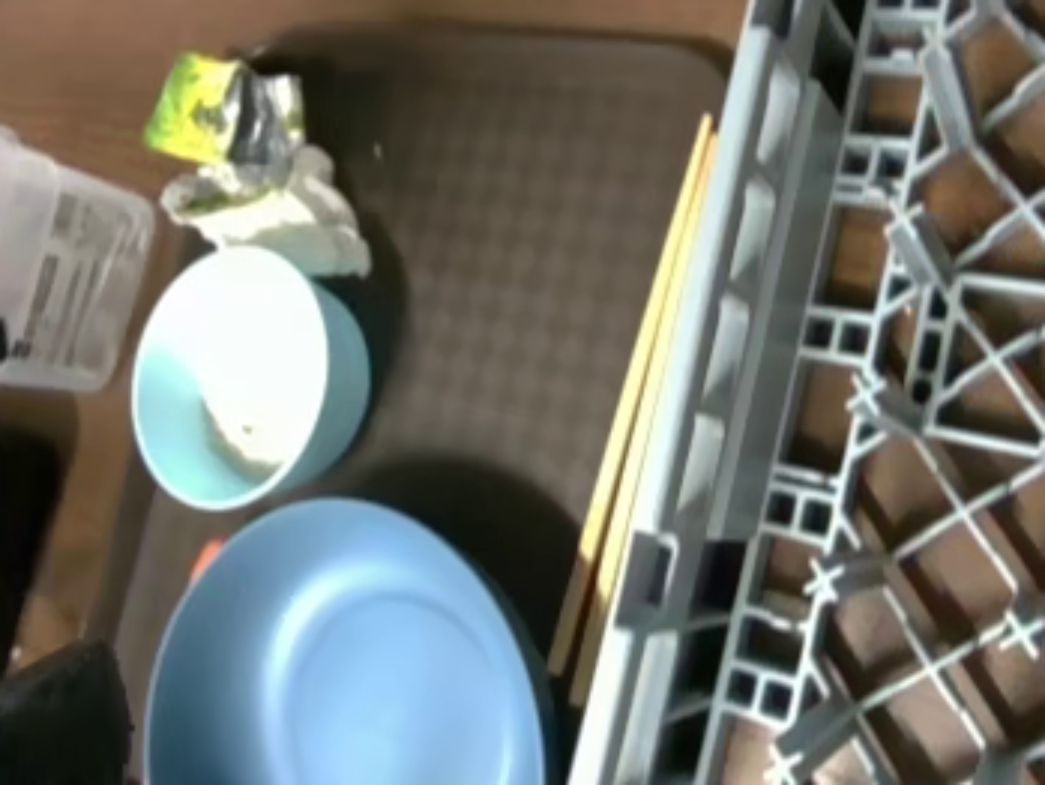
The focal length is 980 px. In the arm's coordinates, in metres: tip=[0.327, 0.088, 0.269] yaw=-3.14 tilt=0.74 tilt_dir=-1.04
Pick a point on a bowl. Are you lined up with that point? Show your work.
Bowl: at (253, 337)
Going straight down, the gripper lands at: (951, 599)
Gap right in the picture ≈ -0.315 m
Gap up in the picture ≈ 0.117 m
Picture right, in the arm's axes = (cos(yaw), sin(yaw)) = (cos(-3.14), sin(-3.14)) = (-1.000, -0.002)
Picture up, in the arm's axes = (-sin(yaw), cos(yaw)) = (0.002, -1.000)
Move = gap right × picture right + gap up × picture up = -0.315 × (-1.000, -0.002) + 0.117 × (0.002, -1.000) = (0.315, -0.116) m
Target = tip + move = (0.327, 0.088) + (0.315, -0.116) = (0.642, -0.028) m
Length of the move = √(0.315² + (-0.116)²) = 0.336 m
Lined up (within 0.02 m)? 0.336 ≥ 0.02, so no
